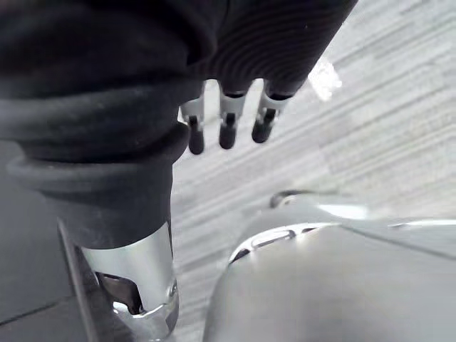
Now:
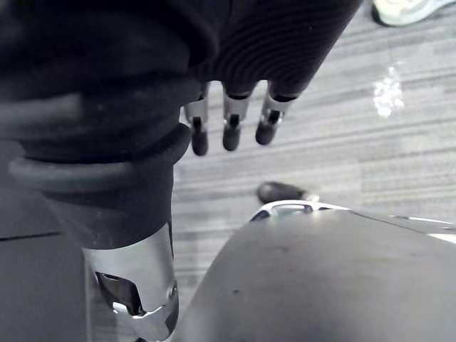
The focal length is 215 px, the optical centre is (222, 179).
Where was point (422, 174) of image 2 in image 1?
[382, 139]
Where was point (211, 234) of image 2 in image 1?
[207, 260]
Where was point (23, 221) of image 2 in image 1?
[3, 304]
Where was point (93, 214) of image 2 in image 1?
on the gripper
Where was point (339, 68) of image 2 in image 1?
hidden
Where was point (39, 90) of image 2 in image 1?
on the gripper
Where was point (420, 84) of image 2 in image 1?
[349, 60]
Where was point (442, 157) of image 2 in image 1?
[395, 117]
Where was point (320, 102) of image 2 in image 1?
hidden
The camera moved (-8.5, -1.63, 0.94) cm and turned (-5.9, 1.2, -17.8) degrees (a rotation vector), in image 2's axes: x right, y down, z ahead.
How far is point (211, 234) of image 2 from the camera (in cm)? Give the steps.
In image 1: (207, 260)
Lens distortion: small
With the camera's turn undone = (207, 260) rotated by (5.9, -1.2, 17.8) degrees = (183, 227)
Disparity in x = 183 - 211 = -28 px
Pixels from centre = 183 - 222 = -39 px
Depth = (focal length × move right - pixels from centre × move ahead) / disparity = (215 × (-8.5) - (-39) × 0.94) / (-28) = (-1827.5 - (-36.66)) / (-28) = -1790.84 / (-28) = 64.0 cm
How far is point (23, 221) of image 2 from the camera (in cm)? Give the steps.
In image 1: (3, 304)
Lens distortion: too large to triangulate
Depth ≈ 31.0 cm
